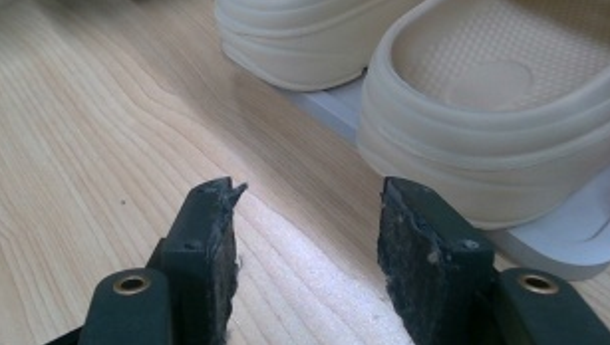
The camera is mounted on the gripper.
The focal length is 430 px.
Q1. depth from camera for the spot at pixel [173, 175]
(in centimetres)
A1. 21.6 centimetres

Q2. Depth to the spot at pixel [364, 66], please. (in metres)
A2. 0.226 metres

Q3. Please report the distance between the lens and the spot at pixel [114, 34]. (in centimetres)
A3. 30.1 centimetres

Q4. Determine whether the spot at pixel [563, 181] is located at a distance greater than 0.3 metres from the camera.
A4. No

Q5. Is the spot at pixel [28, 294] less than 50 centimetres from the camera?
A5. Yes

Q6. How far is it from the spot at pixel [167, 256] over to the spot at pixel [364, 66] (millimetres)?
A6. 177 millimetres

